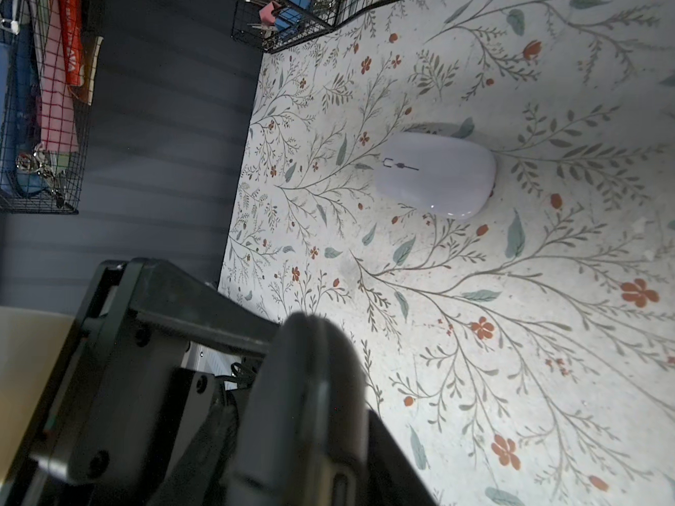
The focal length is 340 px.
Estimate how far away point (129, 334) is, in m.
0.124
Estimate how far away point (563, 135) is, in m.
0.219
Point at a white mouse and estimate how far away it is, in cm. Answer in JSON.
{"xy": [435, 174], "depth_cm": 26.8}
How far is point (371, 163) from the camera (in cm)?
36.0
